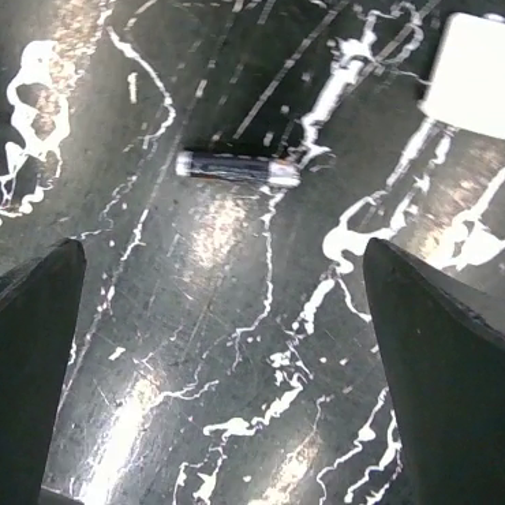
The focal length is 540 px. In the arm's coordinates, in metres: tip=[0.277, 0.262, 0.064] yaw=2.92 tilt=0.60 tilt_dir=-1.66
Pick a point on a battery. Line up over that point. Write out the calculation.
Battery: at (191, 164)
Going straight down, the gripper lands at: (240, 195)
Offset right in the picture ≈ -0.017 m
Offset up in the picture ≈ 0.014 m
Picture right, in the arm's axes = (cos(yaw), sin(yaw)) = (cos(2.92), sin(2.92)) = (-0.976, 0.220)
Picture up, in the arm's axes = (-sin(yaw), cos(yaw)) = (-0.220, -0.976)
Move = offset right × picture right + offset up × picture up = -0.017 × (-0.976, 0.220) + 0.014 × (-0.220, -0.976) = (0.014, -0.017) m
Goal = tip + move = (0.277, 0.262) + (0.014, -0.017) = (0.291, 0.245) m
Distance to move = √(0.014² + (-0.017)²) = 0.022 m
Lined up to begin with (within 0.02 m)? 0.022 ≥ 0.02, so no
